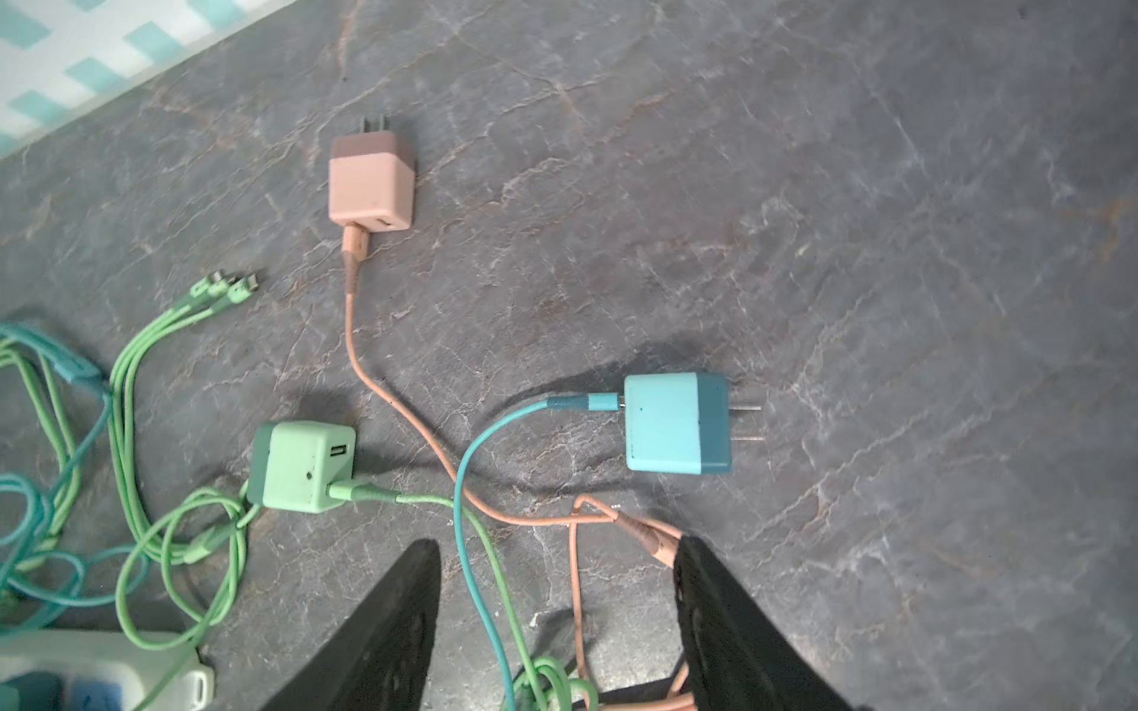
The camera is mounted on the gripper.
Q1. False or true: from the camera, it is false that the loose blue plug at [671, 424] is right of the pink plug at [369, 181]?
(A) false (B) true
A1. A

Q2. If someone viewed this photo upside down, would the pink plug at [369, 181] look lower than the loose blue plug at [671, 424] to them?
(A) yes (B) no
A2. A

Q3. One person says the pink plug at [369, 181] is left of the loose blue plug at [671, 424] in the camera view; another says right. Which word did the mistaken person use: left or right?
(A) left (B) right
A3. B

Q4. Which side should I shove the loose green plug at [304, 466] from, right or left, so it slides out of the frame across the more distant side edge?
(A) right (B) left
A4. B

